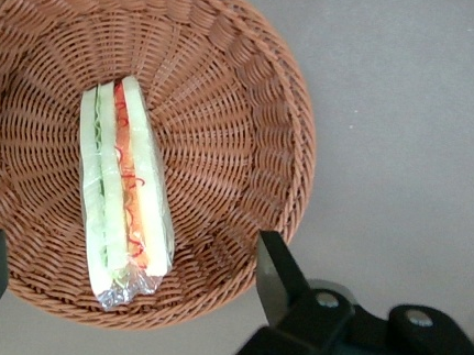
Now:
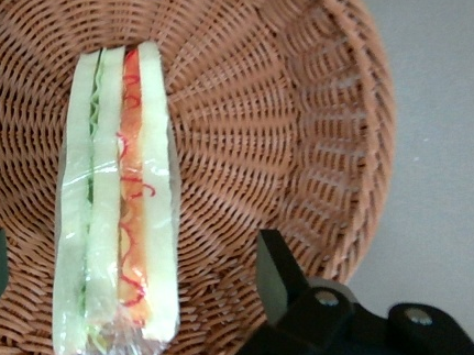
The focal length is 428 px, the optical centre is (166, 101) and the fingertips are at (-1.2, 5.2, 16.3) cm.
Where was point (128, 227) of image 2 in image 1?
[128, 208]
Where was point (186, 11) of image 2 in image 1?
[154, 48]
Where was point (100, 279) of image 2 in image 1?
[115, 243]
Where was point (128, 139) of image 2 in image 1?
[122, 149]
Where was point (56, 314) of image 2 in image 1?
[91, 270]
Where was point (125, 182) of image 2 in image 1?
[124, 179]
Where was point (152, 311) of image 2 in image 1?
[150, 258]
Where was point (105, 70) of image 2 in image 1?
[101, 102]
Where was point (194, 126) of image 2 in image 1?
[173, 130]
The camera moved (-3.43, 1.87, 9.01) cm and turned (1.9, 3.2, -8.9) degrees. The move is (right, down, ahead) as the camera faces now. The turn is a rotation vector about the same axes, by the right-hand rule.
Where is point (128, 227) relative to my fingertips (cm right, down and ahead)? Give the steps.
Same point in image 1: (128, 208)
Lens distortion: small
Without the rotation = (128, 208) rotated by (-1.9, -3.2, 8.9) degrees = (86, 215)
Shift in x = 86 - 128 = -42 px
Pixels from centre = 86 - 166 = -80 px
Depth = (focal length * move right - pixels from centre * move ahead) / shift = (428 * (-3.43) - (-80) * 9.01) / (-42) = (-1468.04 - (-720.8)) / (-42) = -747.24 / (-42) = 17.8 cm
Right of the camera = (x - centre x) * depth / focal length = (128 - 166) * 17.8 / 428 = -1.6 cm
Down from the camera = (y - centre y) * depth / focal length = (227 - 101) * 17.8 / 428 = 5.2 cm
Offset = (right, down, depth) - fingertips = (-1.6, 5.2, 17.8) - (-1.2, 5.2, 16.3) = (-0.4, 0.0, 1.5) cm
Between the fingers? maybe
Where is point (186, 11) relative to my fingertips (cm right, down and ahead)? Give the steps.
Same point in image 1: (154, 48)
Lens distortion: small
Without the rotation = (154, 48) rotated by (-1.9, -3.2, 8.9) degrees = (137, 59)
Shift in x = 137 - 186 = -49 px
Pixels from centre = 137 - 166 = -29 px
Depth = (focal length * move right - pixels from centre * move ahead) / shift = (428 * (-3.43) - (-29) * 9.01) / (-49) = (-1468.04 - (-261.29)) / (-49) = -1206.75 / (-49) = 24.6 cm
Right of the camera = (x - centre x) * depth / focal length = (186 - 166) * 24.6 / 428 = 1.1 cm
Down from the camera = (y - centre y) * depth / focal length = (11 - 101) * 24.6 / 428 = -5.2 cm
Offset = (right, down, depth) - fingertips = (1.1, -5.2, 24.6) - (-1.2, 5.2, 16.3) = (2.3, -10.4, 8.3) cm
Between the fingers? no
